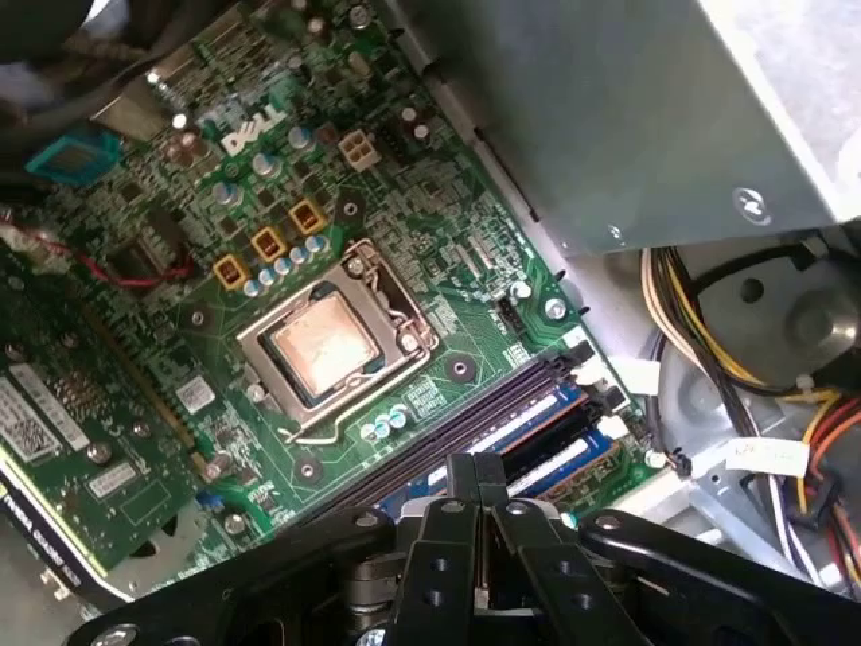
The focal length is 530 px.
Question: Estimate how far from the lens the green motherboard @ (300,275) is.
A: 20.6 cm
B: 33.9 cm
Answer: A

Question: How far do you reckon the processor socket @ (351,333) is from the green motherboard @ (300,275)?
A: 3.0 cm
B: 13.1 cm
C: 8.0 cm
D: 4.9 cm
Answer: A

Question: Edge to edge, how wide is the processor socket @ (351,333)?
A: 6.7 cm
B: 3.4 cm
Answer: A

